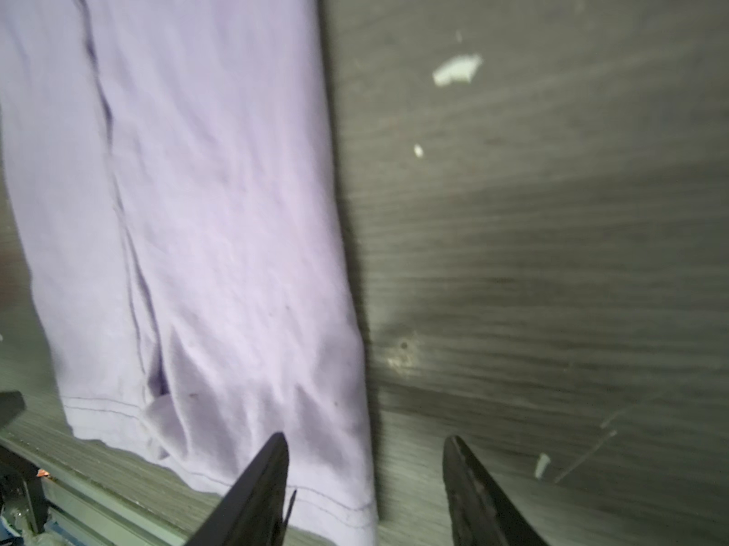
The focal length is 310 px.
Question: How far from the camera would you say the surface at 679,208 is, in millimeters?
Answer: 70

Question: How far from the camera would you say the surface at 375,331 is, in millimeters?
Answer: 109

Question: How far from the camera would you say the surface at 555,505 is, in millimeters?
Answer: 92

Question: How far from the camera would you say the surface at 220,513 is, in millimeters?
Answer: 68

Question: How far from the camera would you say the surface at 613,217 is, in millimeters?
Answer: 75

